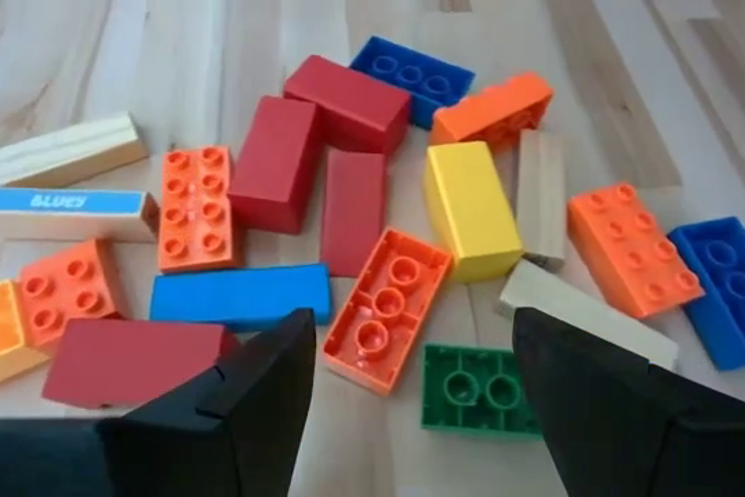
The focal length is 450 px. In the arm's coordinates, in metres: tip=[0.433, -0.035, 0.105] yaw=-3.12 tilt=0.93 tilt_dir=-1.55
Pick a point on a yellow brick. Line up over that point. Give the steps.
Yellow brick: pixel (469, 209)
Spot straight below the gripper: (397, 417)
Offset right in the picture ≈ 0.033 m
Offset up in the picture ≈ 0.079 m
Picture right, in the arm's axes = (cos(yaw), sin(yaw)) = (cos(-3.12), sin(-3.12)) = (-1.000, -0.022)
Picture up, in the arm's axes = (-sin(yaw), cos(yaw)) = (0.022, -1.000)
Move = offset right * picture right + offset up * picture up = 0.033 * (-1.000, -0.022) + 0.079 * (0.022, -1.000) = (-0.031, -0.080) m
Goal = tip + move = (0.433, -0.035) + (-0.031, -0.080) = (0.402, -0.115) m
Length of the move = sqrt((-0.031)^2 + (-0.080)^2) = 0.086 m
Lined up already (within 0.02 m)? 0.086 >= 0.02, so no
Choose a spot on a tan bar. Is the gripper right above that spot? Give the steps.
Tan bar: pixel (581, 312)
Spot straight below the gripper: (397, 417)
Offset right in the picture ≈ 0.080 m
Offset up in the picture ≈ 0.039 m
Picture right, in the arm's axes = (cos(yaw), sin(yaw)) = (cos(-3.12), sin(-3.12)) = (-1.000, -0.022)
Picture up, in the arm's axes = (-sin(yaw), cos(yaw)) = (0.022, -1.000)
Move = offset right * picture right + offset up * picture up = 0.080 * (-1.000, -0.022) + 0.039 * (0.022, -1.000) = (-0.079, -0.041) m
Goal = tip + move = (0.433, -0.035) + (-0.079, -0.041) = (0.354, -0.076) m
Length of the move = sqrt((-0.079)^2 + (-0.041)^2) = 0.089 m
Lined up (within 0.02 m)? 0.089 >= 0.02, so no
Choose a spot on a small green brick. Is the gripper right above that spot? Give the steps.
Small green brick: pixel (480, 390)
Spot straight below the gripper: (397, 417)
Offset right in the picture ≈ 0.031 m
Offset up in the picture ≈ 0.005 m
Picture right, in the arm's axes = (cos(yaw), sin(yaw)) = (cos(-3.12), sin(-3.12)) = (-1.000, -0.022)
Picture up, in the arm's axes = (-sin(yaw), cos(yaw)) = (0.022, -1.000)
Move = offset right * picture right + offset up * picture up = 0.031 * (-1.000, -0.022) + 0.005 * (0.022, -1.000) = (-0.031, -0.006) m
Goal = tip + move = (0.433, -0.035) + (-0.031, -0.006) = (0.402, -0.041) m
Length of the move = sqrt((-0.031)^2 + (-0.006)^2) = 0.032 m
Lined up (within 0.02 m)? 0.032 >= 0.02, so no
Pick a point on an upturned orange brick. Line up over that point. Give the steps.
Upturned orange brick: pixel (388, 308)
Spot straight below the gripper: (397, 417)
Offset right in the picture ≈ -0.004 m
Offset up in the picture ≈ 0.041 m
Picture right, in the arm's axes = (cos(yaw), sin(yaw)) = (cos(-3.12), sin(-3.12)) = (-1.000, -0.022)
Picture up, in the arm's axes = (-sin(yaw), cos(yaw)) = (0.022, -1.000)
Move = offset right * picture right + offset up * picture up = -0.004 * (-1.000, -0.022) + 0.041 * (0.022, -1.000) = (0.005, -0.041) m
Goal = tip + move = (0.433, -0.035) + (0.005, -0.041) = (0.438, -0.076) m
Length of the move = sqrt(0.005^2 + (-0.041)^2) = 0.041 m
Lined up already (within 0.02 m)? 0.041 >= 0.02, so no
